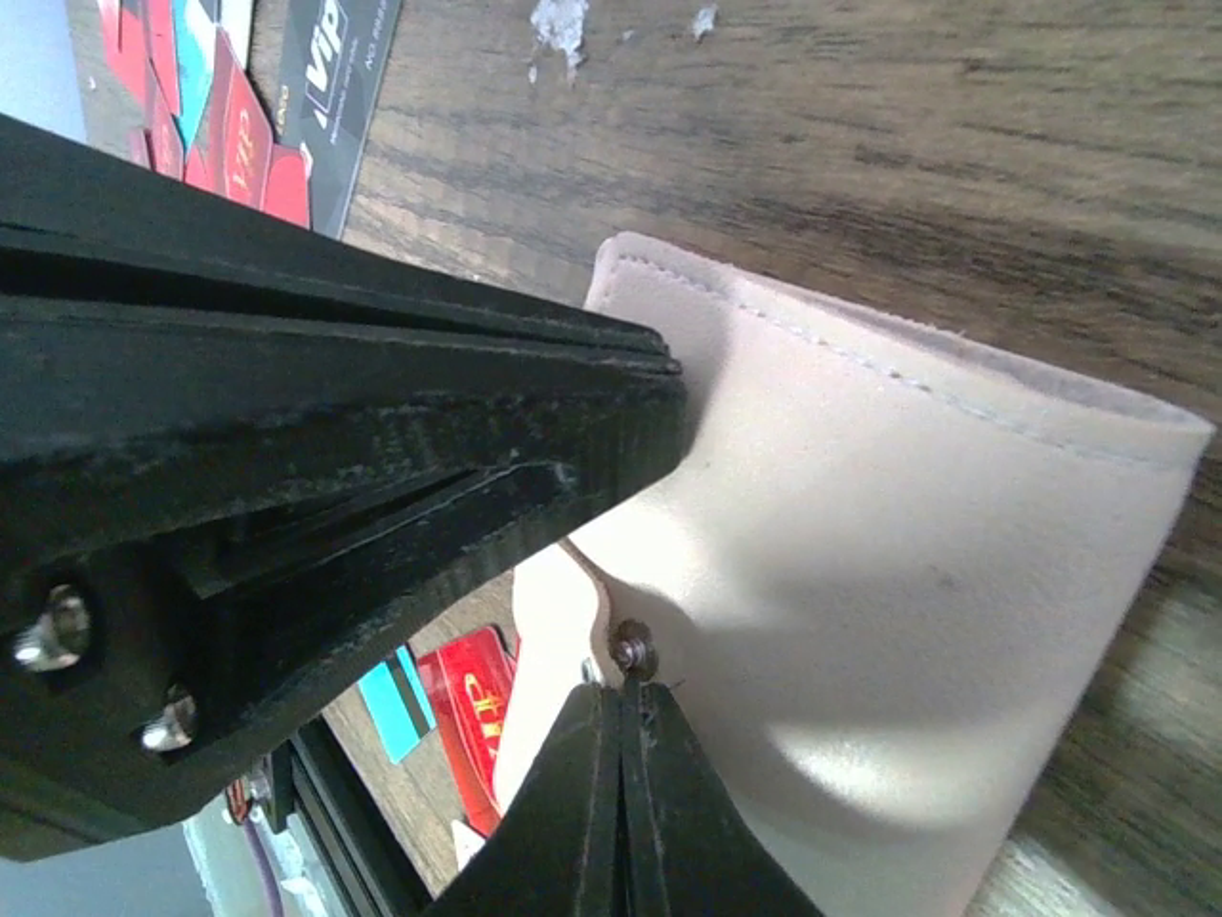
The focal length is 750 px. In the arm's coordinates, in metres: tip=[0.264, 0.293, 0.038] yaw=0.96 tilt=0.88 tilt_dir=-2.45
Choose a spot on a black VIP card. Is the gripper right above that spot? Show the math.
Black VIP card: at (337, 39)
Where the gripper would land: (753, 662)
Gap right in the image ≈ -0.128 m
Gap up in the image ≈ 0.112 m
Image right, in the arm's axes = (cos(yaw), sin(yaw)) = (cos(0.96), sin(0.96)) = (0.574, 0.819)
Image up, in the arm's axes = (-sin(yaw), cos(yaw)) = (-0.819, 0.574)
Move = gap right * image right + gap up * image up = -0.128 * (0.574, 0.819) + 0.112 * (-0.819, 0.574) = (-0.165, -0.041) m
New position = tip + move = (0.264, 0.293) + (-0.165, -0.041) = (0.099, 0.252) m
Length of the move = sqrt((-0.165)^2 + (-0.041)^2) = 0.170 m
Lined up (within 0.02 m)? 0.170 >= 0.02, so no
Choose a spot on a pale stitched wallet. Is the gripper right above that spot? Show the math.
Pale stitched wallet: at (898, 549)
Where the gripper would land: (753, 662)
Gap right in the image ≈ 0.030 m
Gap up in the image ≈ 0.030 m
Image right, in the arm's axes = (cos(yaw), sin(yaw)) = (cos(0.96), sin(0.96)) = (0.574, 0.819)
Image up, in the arm's axes = (-sin(yaw), cos(yaw)) = (-0.819, 0.574)
Move = gap right * image right + gap up * image up = 0.030 * (0.574, 0.819) + 0.030 * (-0.819, 0.574) = (-0.007, 0.042) m
New position = tip + move = (0.264, 0.293) + (-0.007, 0.042) = (0.257, 0.335) m
Length of the move = sqrt((-0.007)^2 + 0.042^2) = 0.043 m
Lined up (within 0.02 m)? 0.043 >= 0.02, so no
